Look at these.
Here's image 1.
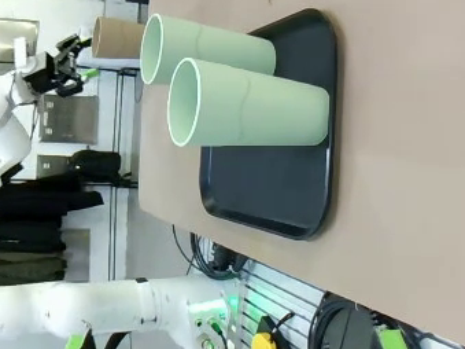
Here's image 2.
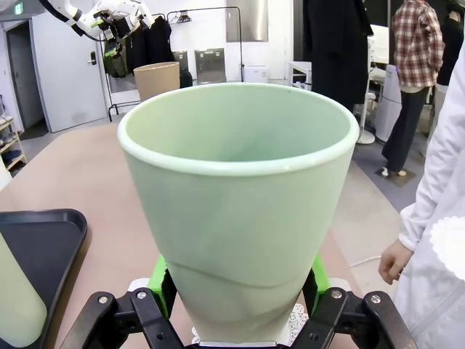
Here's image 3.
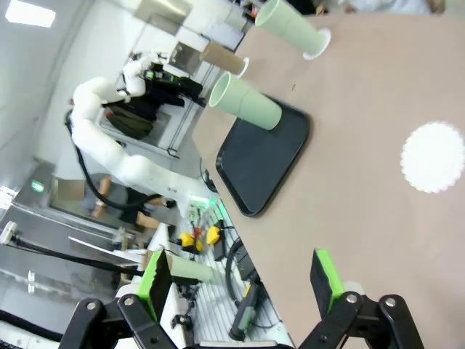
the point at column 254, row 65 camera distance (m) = 0.86
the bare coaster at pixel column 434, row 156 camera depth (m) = 0.28
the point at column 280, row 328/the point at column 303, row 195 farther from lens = point at column 280, row 328
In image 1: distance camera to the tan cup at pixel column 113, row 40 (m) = 0.93
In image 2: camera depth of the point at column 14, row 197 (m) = 0.38
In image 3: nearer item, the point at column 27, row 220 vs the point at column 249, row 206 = point at column 249, row 206
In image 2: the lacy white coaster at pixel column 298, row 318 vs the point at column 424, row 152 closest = lacy white coaster at pixel column 298, row 318
